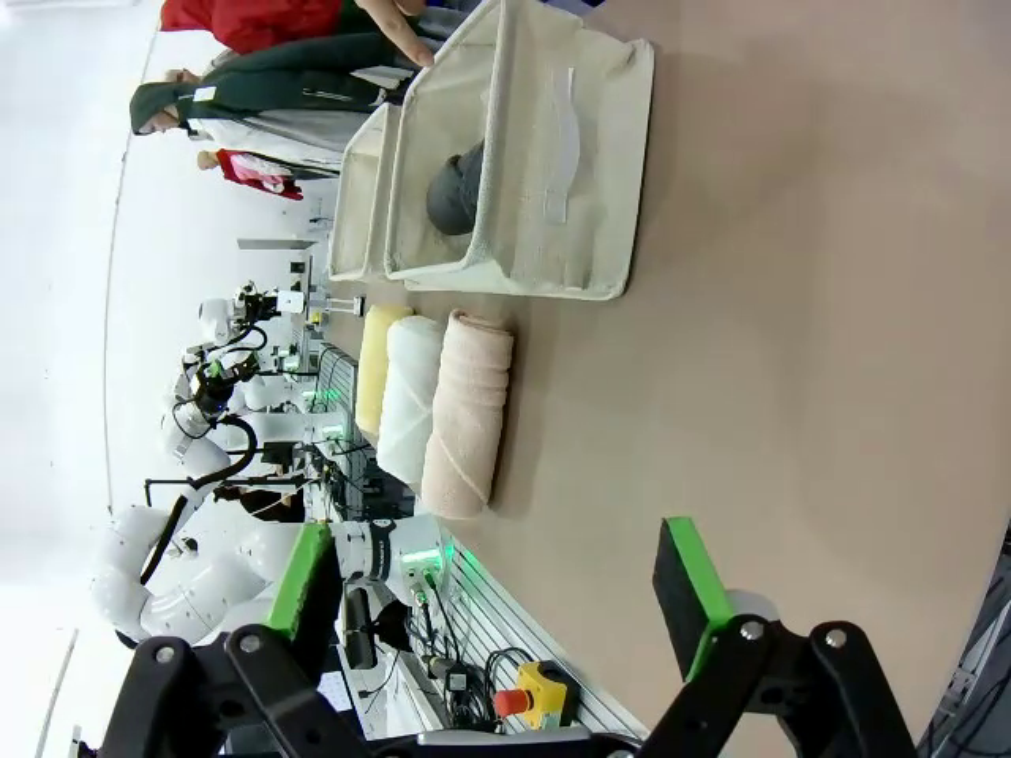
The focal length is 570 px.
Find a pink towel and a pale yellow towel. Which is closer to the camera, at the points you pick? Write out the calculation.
Pink towel: pixel (462, 450), depth ≈ 57.2 cm
Pale yellow towel: pixel (367, 395), depth ≈ 90.5 cm
Depths: 57.2 < 90.5
Closer to the camera: pink towel
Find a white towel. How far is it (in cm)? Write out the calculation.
Pixel: (413, 338)
Opposite edges: (402, 480), (416, 316)
Size in the image = √((416 − 402)² + (480 − 316)²) = 165 px
Physical size ≈ 21.9 cm
Depth = focal length × physical size ÷ size in the image = 570 × 21.9 ÷ 165 = 75.7 cm
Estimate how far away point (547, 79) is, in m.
0.370
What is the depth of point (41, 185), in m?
3.506
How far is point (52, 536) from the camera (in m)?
3.801
